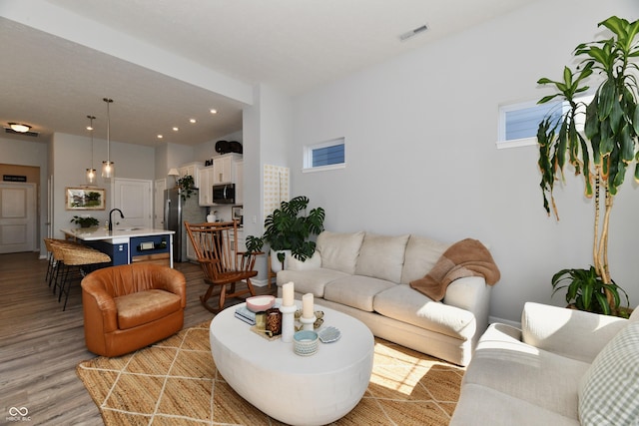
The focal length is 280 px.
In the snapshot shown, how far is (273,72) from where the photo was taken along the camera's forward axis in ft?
13.4

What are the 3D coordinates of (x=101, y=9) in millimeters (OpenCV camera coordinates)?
(-2148, -2006, 2777)

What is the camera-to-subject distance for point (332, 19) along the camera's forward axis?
115 inches

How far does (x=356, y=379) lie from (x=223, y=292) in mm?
2280

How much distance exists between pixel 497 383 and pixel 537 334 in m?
0.59

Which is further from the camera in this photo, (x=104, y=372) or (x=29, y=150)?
(x=29, y=150)

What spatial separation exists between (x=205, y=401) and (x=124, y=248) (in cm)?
280

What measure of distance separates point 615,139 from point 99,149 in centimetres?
905

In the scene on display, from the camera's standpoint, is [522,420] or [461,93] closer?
[522,420]

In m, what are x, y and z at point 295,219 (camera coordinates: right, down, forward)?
(-0.36, 0.10, 4.14)

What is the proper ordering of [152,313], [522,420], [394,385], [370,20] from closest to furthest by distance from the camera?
1. [522,420]
2. [394,385]
3. [152,313]
4. [370,20]

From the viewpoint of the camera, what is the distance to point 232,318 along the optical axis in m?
2.16

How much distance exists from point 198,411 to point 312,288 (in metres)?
1.62

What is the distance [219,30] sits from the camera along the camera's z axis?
3096mm

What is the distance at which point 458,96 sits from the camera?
317 cm

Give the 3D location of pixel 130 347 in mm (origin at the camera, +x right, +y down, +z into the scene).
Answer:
(-1588, 1131, 2367)

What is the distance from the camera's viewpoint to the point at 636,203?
7.55 ft

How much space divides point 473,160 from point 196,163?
235 inches

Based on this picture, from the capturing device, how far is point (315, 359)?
158 cm

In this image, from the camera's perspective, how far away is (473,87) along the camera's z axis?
306 cm

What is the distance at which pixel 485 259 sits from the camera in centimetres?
267

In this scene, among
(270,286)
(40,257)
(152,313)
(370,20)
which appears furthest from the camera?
(40,257)

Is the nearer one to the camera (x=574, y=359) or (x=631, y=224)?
(x=574, y=359)
